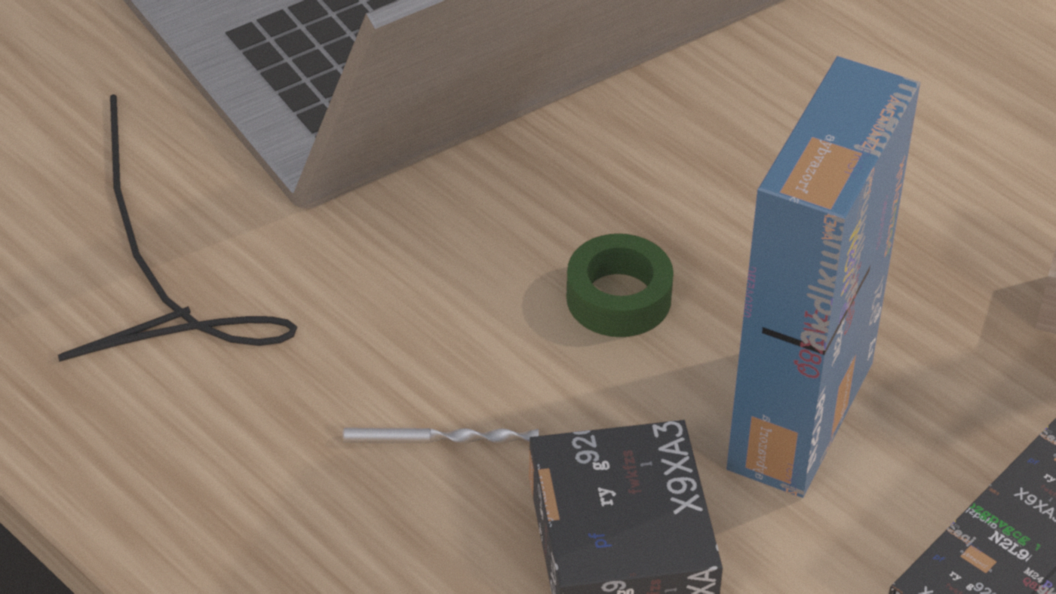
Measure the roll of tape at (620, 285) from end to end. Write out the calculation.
Physical span ≈ 5.0 cm
Edges: (567, 281), (671, 289)
Apparent span = √((671 - 567)² + (289 - 281)²) = 104 px
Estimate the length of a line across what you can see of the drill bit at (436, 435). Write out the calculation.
Physical span ≈ 8.5 cm
Edges: (342, 434), (529, 436)
Apparent span = √((529 - 342)² + (436 - 434)²) = 187 px
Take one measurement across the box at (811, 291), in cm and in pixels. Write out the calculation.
Physical span ≈ 20.1 cm
Edges: (778, 488), (851, 60)
Apparent span = √((851 - 778)² + (488 - 60)²) = 434 px
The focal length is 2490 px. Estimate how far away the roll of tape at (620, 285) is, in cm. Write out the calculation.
Depth = focal length · physical span / apparent span = 2490 · 5.0 / 104 = 119.7 cm
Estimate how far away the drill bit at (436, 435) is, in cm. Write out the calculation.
Depth = focal length · physical span / apparent span = 2490 · 8.5 / 187 = 113.2 cm
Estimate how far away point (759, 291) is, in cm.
104.4
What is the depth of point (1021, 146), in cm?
128.5
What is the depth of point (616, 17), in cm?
123.0
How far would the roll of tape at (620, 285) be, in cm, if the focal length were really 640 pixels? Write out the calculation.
Depth = focal length · physical span / apparent span = 640 · 5.0 / 104 = 30.8 cm
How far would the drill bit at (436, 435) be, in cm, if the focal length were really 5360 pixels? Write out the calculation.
Depth = focal length · physical span / apparent span = 5360 · 8.5 / 187 = 243.6 cm
